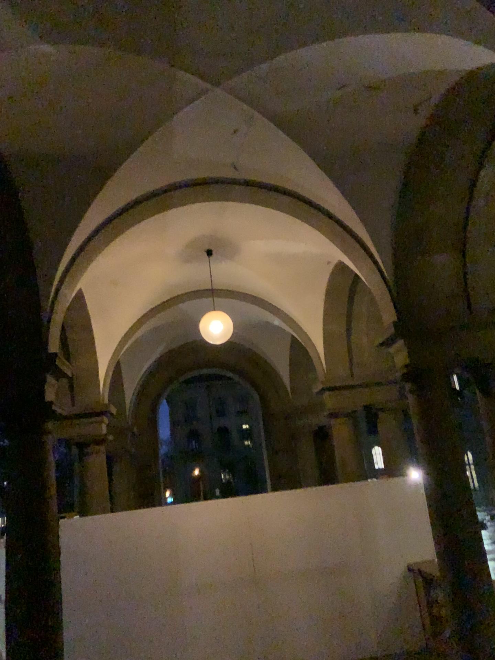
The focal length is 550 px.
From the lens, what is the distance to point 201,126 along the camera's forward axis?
14.8ft

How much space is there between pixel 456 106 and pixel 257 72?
4.94 ft

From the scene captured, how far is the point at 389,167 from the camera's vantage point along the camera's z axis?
4.85 m

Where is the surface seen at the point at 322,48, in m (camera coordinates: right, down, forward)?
(0.51, -1.85, 3.71)

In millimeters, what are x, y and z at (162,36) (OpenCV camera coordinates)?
(-532, -1819, 3484)

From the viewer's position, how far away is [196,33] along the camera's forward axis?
3561 mm

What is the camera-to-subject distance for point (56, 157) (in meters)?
4.28

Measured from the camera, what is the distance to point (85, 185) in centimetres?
469

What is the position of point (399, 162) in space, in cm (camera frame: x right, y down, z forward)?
(133, -139, 476)

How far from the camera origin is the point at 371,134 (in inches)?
178

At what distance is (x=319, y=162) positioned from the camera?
16.4ft

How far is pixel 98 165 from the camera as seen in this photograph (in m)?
4.60

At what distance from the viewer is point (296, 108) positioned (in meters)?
4.32

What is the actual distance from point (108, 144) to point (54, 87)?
2.66ft
